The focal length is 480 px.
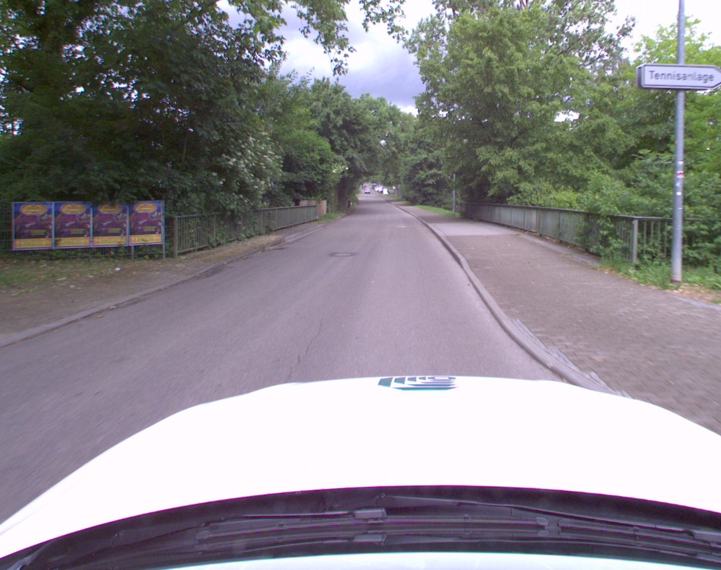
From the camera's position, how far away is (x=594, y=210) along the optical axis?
33.9 ft

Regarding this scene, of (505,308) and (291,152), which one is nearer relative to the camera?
(505,308)

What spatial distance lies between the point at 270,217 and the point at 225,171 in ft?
16.9

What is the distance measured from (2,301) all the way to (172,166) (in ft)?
18.4

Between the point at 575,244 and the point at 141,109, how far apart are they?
1126cm

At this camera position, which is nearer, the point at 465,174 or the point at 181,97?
the point at 181,97

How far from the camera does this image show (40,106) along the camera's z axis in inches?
475

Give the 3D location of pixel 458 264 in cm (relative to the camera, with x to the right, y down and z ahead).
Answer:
(214, -45, 1027)

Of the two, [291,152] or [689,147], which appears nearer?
[689,147]

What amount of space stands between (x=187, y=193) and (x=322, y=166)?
16654 mm

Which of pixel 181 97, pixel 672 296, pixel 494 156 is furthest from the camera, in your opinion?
pixel 494 156

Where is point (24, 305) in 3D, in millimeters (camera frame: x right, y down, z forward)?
(-4715, 208, 7502)

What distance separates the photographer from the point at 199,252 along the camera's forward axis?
510 inches

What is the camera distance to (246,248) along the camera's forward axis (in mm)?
14046

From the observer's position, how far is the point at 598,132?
20756mm

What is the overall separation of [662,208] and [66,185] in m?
12.5

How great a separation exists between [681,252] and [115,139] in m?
13.0

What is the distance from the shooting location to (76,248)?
38.1 ft

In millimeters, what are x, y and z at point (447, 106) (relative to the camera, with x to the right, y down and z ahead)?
(4878, -9695, 24866)

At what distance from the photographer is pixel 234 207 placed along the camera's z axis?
1405 centimetres

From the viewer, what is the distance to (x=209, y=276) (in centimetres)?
1033

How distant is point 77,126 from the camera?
11.3m

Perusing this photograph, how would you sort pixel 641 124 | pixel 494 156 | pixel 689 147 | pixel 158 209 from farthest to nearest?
1. pixel 641 124
2. pixel 494 156
3. pixel 689 147
4. pixel 158 209
